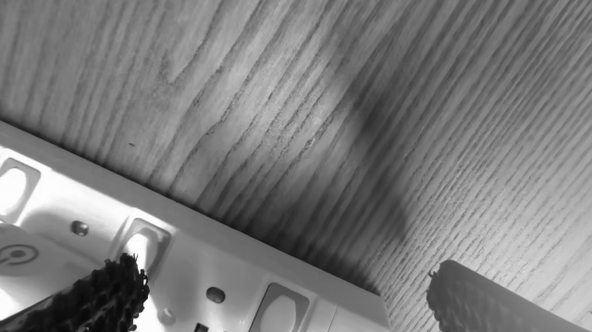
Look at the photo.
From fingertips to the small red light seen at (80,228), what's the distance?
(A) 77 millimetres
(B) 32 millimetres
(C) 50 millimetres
A
